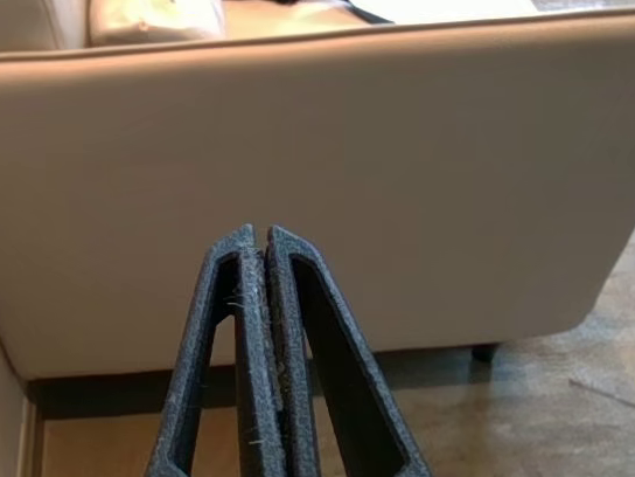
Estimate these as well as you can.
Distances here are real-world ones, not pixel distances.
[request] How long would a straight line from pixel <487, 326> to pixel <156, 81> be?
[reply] My estimate is 634 millimetres.
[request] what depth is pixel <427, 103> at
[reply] Roughly 815 millimetres.
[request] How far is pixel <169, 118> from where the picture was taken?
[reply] About 762 millimetres.
